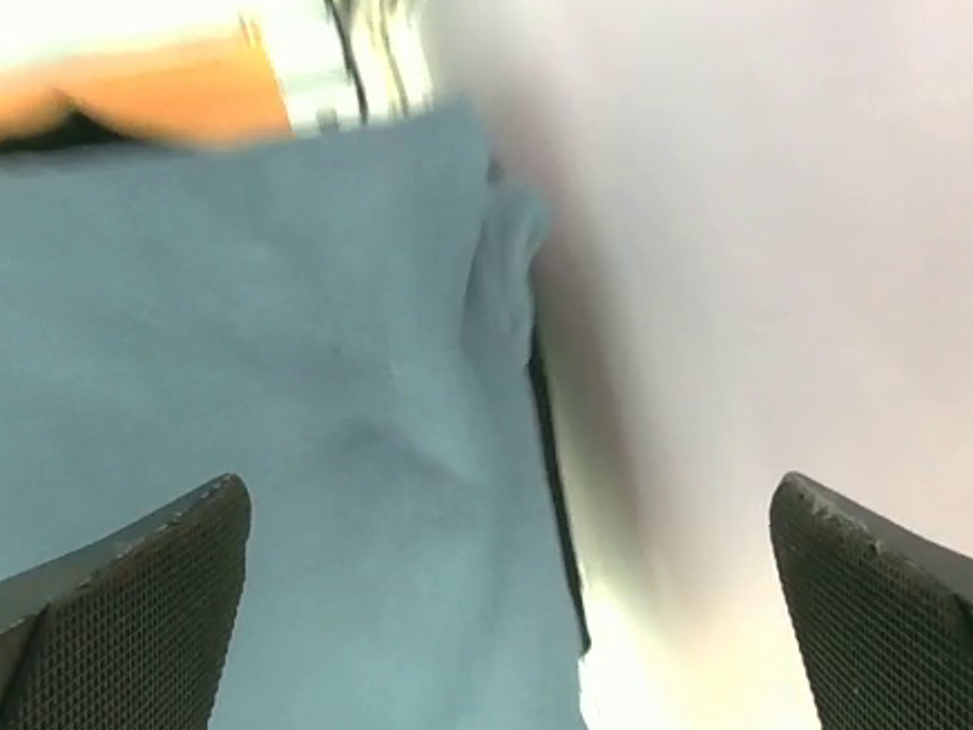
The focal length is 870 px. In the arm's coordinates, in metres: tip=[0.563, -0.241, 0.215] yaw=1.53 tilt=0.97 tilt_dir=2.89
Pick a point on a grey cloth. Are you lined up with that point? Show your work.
Grey cloth: at (61, 342)
Spot straight below the gripper: (412, 476)
Offset right in the picture ≈ -0.093 m
Offset up in the picture ≈ 0.035 m
Picture right, in the arm's axes = (cos(yaw), sin(yaw)) = (cos(1.53), sin(1.53)) = (0.041, 0.999)
Picture up, in the arm's axes = (-sin(yaw), cos(yaw)) = (-0.999, 0.041)
Move = offset right · picture right + offset up · picture up = -0.093 · (0.041, 0.999) + 0.035 · (-0.999, 0.041) = (-0.039, -0.091) m
New position = tip + move = (0.563, -0.241) + (-0.039, -0.091) = (0.524, -0.332) m
Length of the move = √((-0.039)² + (-0.091)²) = 0.099 m
Lined up (within 0.02 m)? 0.099 ≥ 0.02, so no
